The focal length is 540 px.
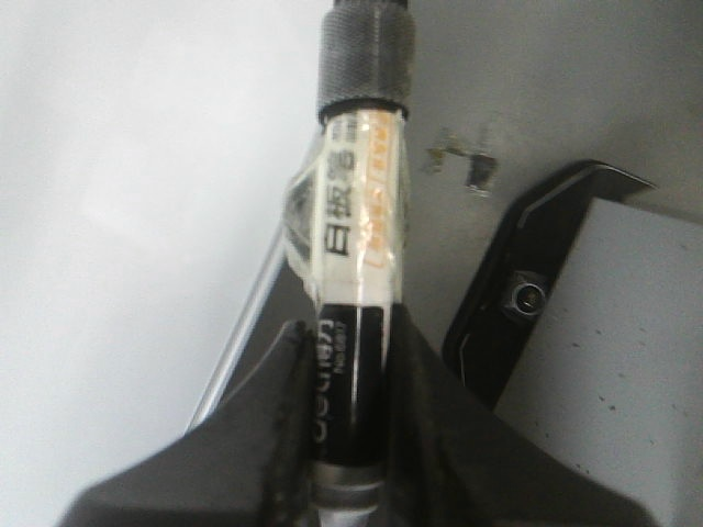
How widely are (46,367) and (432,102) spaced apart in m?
0.859

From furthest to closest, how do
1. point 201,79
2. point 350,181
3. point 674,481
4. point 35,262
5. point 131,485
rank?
point 674,481 → point 201,79 → point 35,262 → point 350,181 → point 131,485

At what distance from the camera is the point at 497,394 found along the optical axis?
0.859 m

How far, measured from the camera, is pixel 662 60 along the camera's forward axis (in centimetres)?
98.3

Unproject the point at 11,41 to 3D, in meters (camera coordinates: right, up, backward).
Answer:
(-0.142, 0.082, -0.226)

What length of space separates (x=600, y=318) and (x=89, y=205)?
61.4 centimetres

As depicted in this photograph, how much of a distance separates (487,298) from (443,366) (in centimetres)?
86.2

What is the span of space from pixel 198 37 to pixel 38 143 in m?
0.095

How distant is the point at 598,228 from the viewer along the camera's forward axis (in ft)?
2.526

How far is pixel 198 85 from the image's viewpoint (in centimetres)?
29.5

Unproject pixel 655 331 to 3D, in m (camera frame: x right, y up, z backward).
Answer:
(0.331, -0.101, -0.595)

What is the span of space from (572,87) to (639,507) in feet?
3.467

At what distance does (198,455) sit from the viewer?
67 millimetres

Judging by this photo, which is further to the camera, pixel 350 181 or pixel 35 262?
pixel 35 262

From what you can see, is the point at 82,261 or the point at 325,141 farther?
the point at 82,261

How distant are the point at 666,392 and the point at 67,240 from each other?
556 mm

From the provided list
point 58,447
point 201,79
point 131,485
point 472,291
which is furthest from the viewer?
point 472,291

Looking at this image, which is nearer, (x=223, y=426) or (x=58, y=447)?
(x=223, y=426)

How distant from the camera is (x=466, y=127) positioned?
3.342 ft

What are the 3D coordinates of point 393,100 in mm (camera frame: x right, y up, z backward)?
(9, 29, -113)

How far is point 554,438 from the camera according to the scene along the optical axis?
667mm

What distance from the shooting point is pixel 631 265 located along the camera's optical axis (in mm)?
674

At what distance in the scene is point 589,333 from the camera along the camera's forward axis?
690 mm
